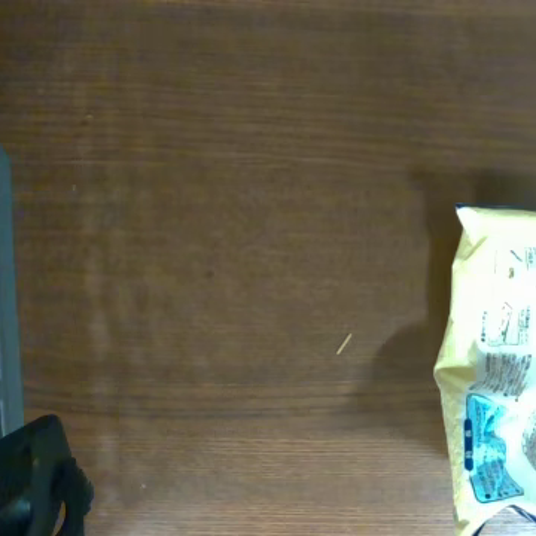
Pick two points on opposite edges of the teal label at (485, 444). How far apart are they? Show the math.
True size ≈ 5.7 cm
Edges: (475, 395), (498, 500)
Size in the image = √((498 - 475)² + (500 - 395)²) = 107 px
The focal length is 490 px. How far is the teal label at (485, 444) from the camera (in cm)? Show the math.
Depth = focal length × true size / size in the image = 490 × 5.7 / 107 = 26.1 cm
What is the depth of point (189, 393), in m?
0.315
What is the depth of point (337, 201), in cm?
31.9
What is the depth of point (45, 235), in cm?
31.3
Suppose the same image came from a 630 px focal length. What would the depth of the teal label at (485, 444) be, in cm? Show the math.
Depth = focal length × true size / size in the image = 630 × 5.7 / 107 = 33.6 cm
